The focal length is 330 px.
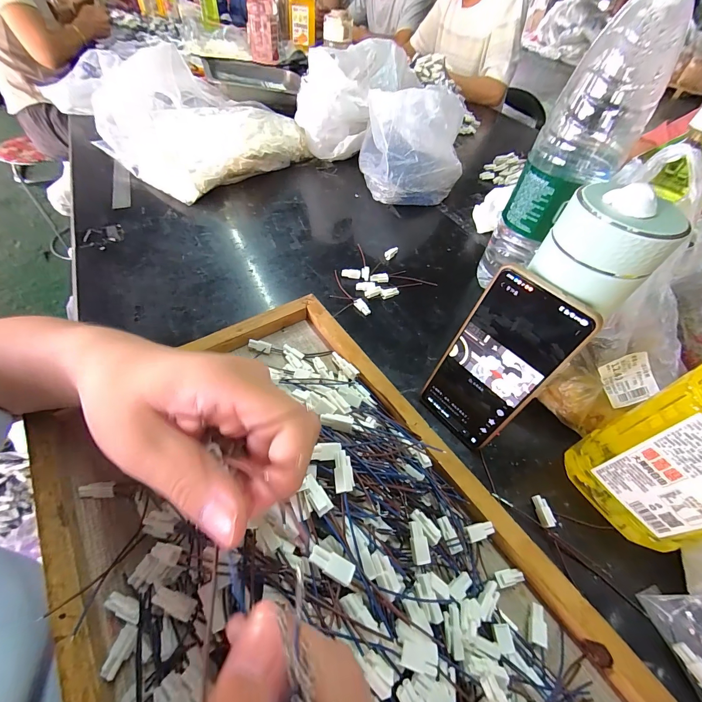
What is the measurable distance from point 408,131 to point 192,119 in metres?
0.436

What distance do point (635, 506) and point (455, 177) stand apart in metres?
0.612

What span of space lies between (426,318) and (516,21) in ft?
4.233

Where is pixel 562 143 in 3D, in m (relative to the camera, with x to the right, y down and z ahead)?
(0.221, -0.217, 0.342)

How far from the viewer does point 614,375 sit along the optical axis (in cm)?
30.3

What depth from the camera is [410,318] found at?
0.443 m

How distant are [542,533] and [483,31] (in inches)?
66.10

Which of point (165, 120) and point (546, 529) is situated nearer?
point (546, 529)

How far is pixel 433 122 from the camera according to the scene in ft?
1.847

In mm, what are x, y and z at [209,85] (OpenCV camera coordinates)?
(-327, -612, 756)

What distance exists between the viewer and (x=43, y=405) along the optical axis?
273mm

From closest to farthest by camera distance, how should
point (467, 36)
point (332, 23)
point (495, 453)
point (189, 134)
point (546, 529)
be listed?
1. point (546, 529)
2. point (495, 453)
3. point (189, 134)
4. point (332, 23)
5. point (467, 36)

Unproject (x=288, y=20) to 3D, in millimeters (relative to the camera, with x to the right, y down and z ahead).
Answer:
(-268, -1416, 1407)

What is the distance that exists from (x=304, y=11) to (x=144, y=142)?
1231 millimetres

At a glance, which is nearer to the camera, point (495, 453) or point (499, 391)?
point (499, 391)

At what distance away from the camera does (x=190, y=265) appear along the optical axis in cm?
47.6

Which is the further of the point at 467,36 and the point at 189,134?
the point at 467,36

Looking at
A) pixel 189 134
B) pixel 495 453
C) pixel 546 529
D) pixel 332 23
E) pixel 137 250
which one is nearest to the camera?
pixel 546 529

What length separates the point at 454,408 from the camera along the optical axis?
0.329 metres

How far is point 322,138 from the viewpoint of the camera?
2.252ft

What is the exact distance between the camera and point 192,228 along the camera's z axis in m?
0.543

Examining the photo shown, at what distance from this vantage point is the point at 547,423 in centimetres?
34.9

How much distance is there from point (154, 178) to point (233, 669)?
0.746 meters
